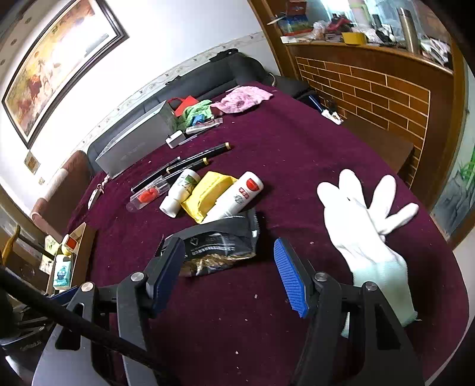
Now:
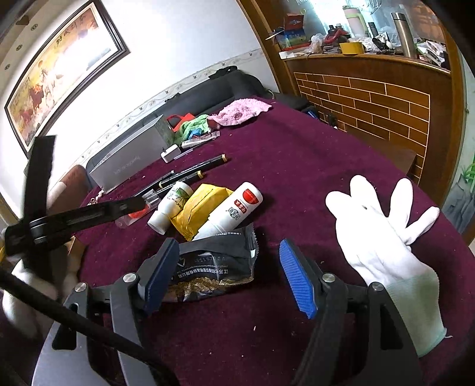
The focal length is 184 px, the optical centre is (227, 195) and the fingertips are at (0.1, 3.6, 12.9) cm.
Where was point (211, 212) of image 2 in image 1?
[218, 197]
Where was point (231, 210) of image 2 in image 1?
[236, 196]
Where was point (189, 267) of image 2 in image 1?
[201, 245]
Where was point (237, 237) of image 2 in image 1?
[242, 219]
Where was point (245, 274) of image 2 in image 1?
[248, 250]
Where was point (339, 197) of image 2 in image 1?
[329, 188]
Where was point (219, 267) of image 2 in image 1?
[227, 245]
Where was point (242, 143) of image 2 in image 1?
[244, 132]
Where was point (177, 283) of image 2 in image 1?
[191, 259]
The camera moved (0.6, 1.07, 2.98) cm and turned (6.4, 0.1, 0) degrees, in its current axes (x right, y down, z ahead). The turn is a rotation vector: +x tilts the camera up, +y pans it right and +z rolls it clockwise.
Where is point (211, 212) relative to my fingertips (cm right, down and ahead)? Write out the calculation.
Match in image 1: (218, 197)
Lens distortion: small
Without the rotation = (218, 197) rotated by (-6.4, -0.1, 0) degrees = (218, 218)
Disparity in x = 218 − 211 = 7 px, too small to triangulate
Depth ≈ 21.6 cm
Right of the camera = (x − centre x) × depth ÷ focal length = (211 − 227) × 21.6 ÷ 184 = -1.9 cm
Down from the camera = (y − centre y) × depth ÷ focal length = (212 − 195) × 21.6 ÷ 184 = 2.0 cm
Offset = (right, down, depth) − fingertips = (-1.9, 2.0, 21.6) − (0.1, 3.6, 12.9) = (-2.0, -1.6, 8.7) cm
Between the fingers? no
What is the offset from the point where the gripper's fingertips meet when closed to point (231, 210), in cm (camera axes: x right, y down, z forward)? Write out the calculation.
Match in image 1: (236, 196)
Lens distortion: small
Without the rotation = (236, 196) rotated by (-6.4, -0.1, 0) degrees = (236, 217)
Disparity in y = 217 − 210 = 7 px, too small to triangulate
Depth ≈ 18.8 cm
Right of the camera = (x − centre x) × depth ÷ focal length = (231 − 227) × 18.8 ÷ 184 = 0.4 cm
Down from the camera = (y − centre y) × depth ÷ focal length = (210 − 195) × 18.8 ÷ 184 = 1.5 cm
Offset = (right, down, depth) − fingertips = (0.4, 1.5, 18.8) − (0.1, 3.6, 12.9) = (0.3, -2.1, 5.9) cm
Between the fingers? no
